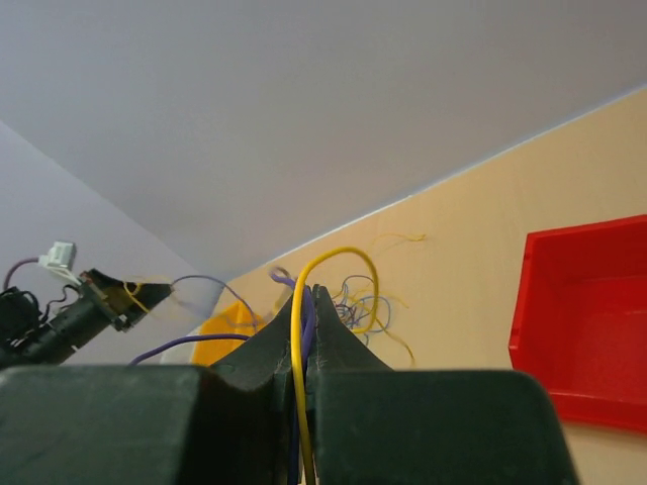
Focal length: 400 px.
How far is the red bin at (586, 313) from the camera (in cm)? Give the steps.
Actual size ≈ 17.9 cm
Opposite edges: (577, 226), (577, 421)
Size in the image = 421 − 226 = 195 px
Depth = focal length × actual size / size in the image = 400 × 17.9 / 195 = 36.7 cm
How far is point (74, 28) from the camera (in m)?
0.678
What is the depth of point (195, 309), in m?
1.039
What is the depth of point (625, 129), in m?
0.537
